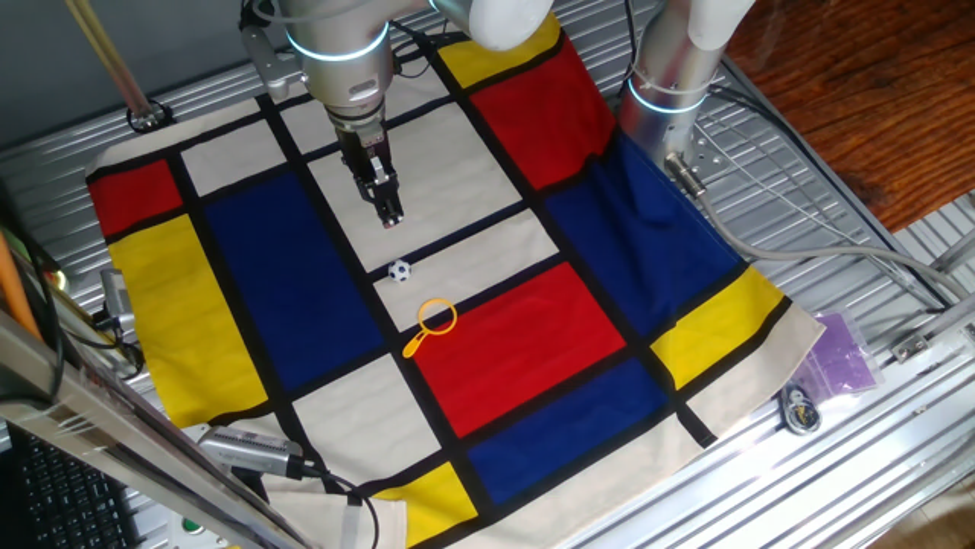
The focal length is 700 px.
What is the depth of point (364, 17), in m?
0.651
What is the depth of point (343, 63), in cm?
68.7
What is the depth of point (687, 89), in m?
1.037
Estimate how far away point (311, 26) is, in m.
0.643
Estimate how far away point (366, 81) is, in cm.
71.9
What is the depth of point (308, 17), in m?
0.634
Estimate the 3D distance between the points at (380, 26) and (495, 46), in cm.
12.1
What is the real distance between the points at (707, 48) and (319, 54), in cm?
55.7
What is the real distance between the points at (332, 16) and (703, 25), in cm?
51.5
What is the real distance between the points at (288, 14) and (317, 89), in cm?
9.4
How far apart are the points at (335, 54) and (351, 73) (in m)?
0.031
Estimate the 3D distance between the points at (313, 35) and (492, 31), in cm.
16.9
